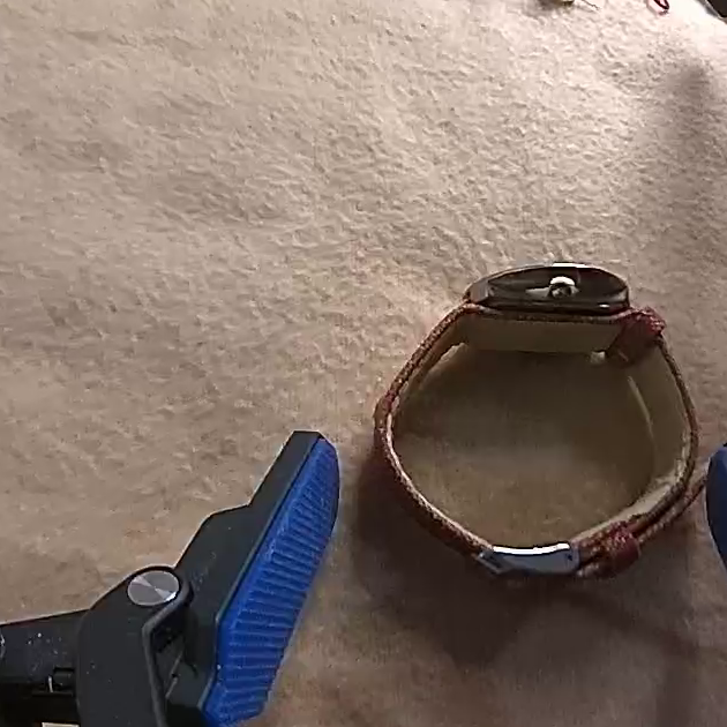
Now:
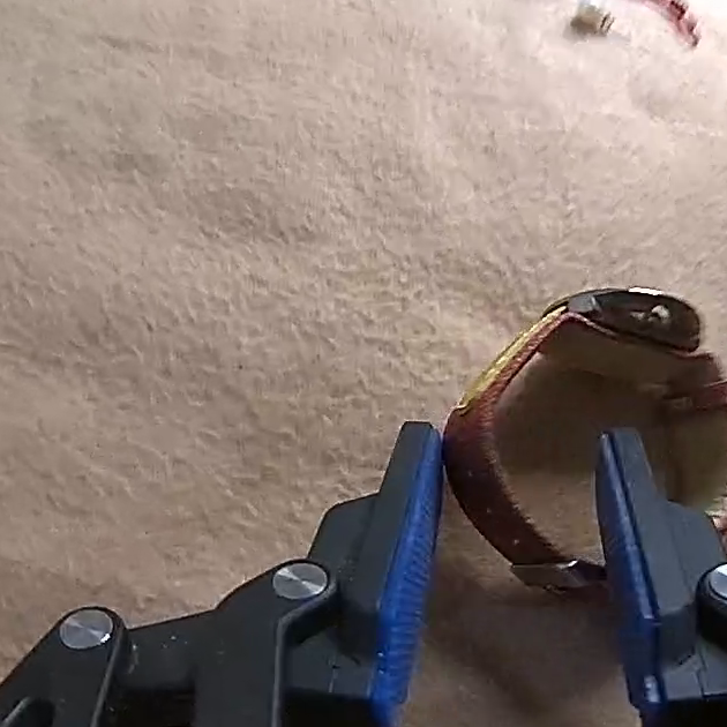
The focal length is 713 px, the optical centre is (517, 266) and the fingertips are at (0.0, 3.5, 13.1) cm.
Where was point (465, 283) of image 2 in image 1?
[423, 257]
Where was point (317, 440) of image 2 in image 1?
[274, 413]
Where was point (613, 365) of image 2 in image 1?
[542, 342]
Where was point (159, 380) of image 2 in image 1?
[122, 359]
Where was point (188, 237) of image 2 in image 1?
[151, 220]
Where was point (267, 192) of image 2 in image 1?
[228, 173]
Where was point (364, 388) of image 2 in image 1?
[320, 362]
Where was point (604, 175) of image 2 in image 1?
[566, 146]
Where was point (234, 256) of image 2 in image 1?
[196, 237]
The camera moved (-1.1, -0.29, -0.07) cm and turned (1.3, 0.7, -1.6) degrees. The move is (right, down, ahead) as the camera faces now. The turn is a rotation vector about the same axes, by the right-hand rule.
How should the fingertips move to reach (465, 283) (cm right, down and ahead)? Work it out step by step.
Same point in image 1: (423, 257)
Lens distortion: small
With the camera's turn undone = (423, 257) rotated by (-1.3, -0.7, 1.6) degrees = (414, 270)
Shift in x = 414 - 465 = -51 px
Pixels from centre = 414 - 517 = -103 px
Depth = (focal length * move right - pixels from centre * move ahead) / shift = (713 * (-1.1) - (-103) * (-0.07)) / (-51) = (-784.3 - 7.21) / (-51) = -791.51 / (-51) = 15.5 cm
Right of the camera = (x - centre x) * depth / focal length = (465 - 517) * 15.5 / 713 = -1.1 cm
Down from the camera = (y - centre y) * depth / focal length = (283 - 266) * 15.5 / 713 = 0.4 cm
Offset = (right, down, depth) - fingertips = (-1.1, 0.4, 15.5) - (0.0, 3.5, 13.1) = (-1.1, -3.1, 2.4) cm
Between the fingers? no
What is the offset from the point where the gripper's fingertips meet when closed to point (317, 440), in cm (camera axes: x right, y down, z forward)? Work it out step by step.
Same point in image 1: (274, 413)
Lens distortion: too large to triangulate
Depth ~ 12.7 cm
Right of the camera ~ -3.7 cm
Down from the camera ~ 3.2 cm
Offset = (right, down, depth) - fingertips = (-3.7, 3.2, 12.7) - (0.0, 3.5, 13.1) = (-3.7, -0.3, -0.4) cm
Between the fingers? maybe
